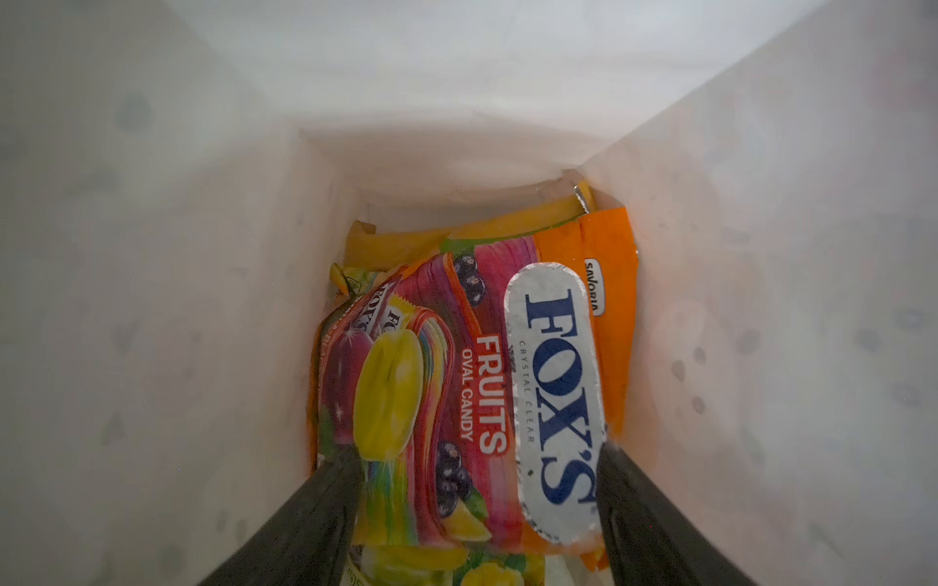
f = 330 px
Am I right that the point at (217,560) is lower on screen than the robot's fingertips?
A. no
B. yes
B
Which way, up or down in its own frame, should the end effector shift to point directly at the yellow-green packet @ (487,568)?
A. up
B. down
B
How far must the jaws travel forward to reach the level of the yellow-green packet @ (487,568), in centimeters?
1.6 cm.
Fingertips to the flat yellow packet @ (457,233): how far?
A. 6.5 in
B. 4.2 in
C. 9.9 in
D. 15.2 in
B
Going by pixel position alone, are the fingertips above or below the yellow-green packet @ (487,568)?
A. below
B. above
B
